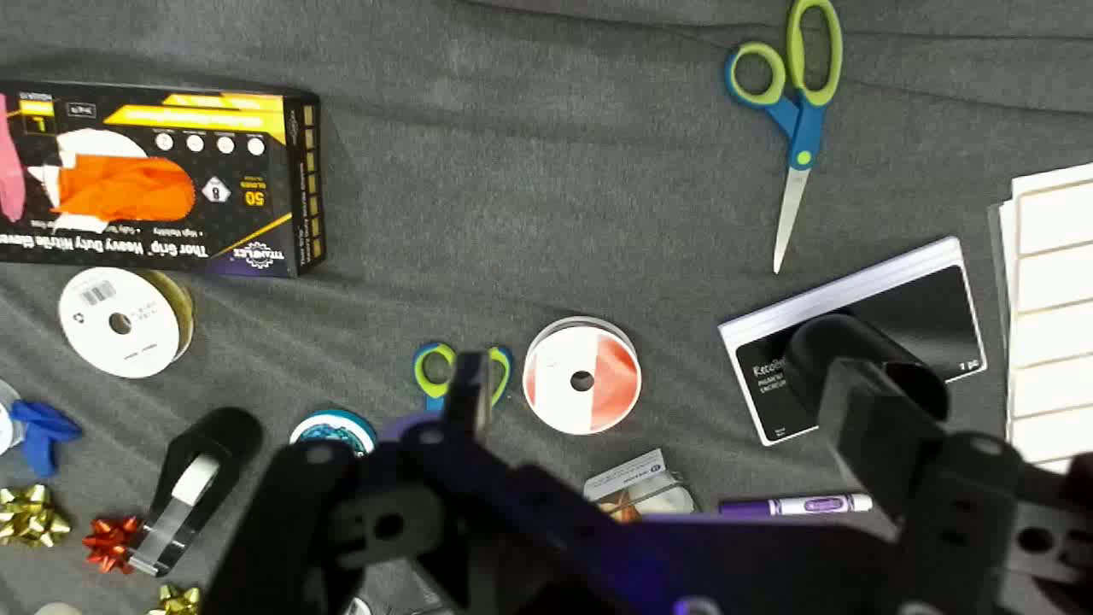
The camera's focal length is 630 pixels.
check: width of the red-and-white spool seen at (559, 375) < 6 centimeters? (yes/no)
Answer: No.
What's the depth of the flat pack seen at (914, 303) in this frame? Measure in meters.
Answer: 0.503 meters.
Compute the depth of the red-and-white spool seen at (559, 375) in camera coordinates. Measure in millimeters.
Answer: 535 millimeters.
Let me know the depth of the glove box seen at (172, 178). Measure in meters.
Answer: 0.441 meters.
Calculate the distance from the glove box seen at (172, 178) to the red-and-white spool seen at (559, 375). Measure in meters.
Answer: 0.326 meters.
